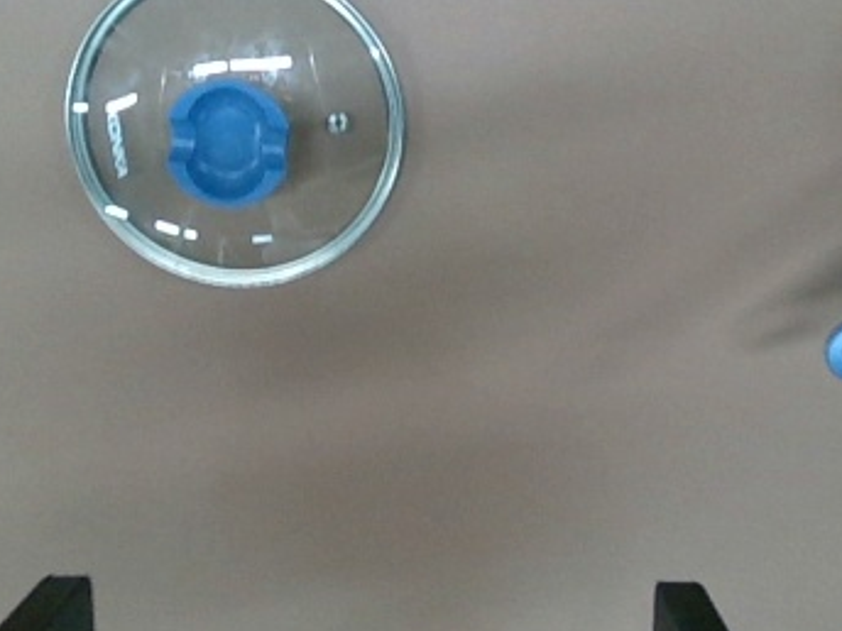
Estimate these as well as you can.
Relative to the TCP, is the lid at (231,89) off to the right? no
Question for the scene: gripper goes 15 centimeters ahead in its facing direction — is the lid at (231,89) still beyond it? yes
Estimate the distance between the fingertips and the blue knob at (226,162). 316 millimeters
